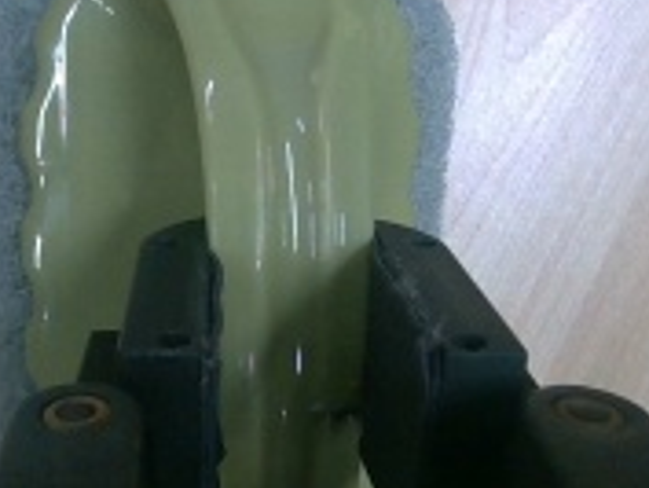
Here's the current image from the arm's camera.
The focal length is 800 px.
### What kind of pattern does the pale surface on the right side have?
Streaky light wood grain

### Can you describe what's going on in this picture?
A dark two-jawed gripper is positioned around the raised middle part of a shiny green object with a wavy edge, which lies on a grey surface beside pale wood.

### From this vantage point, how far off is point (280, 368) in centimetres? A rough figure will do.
10

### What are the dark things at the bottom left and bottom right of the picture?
They are the two jaws of a gripper.

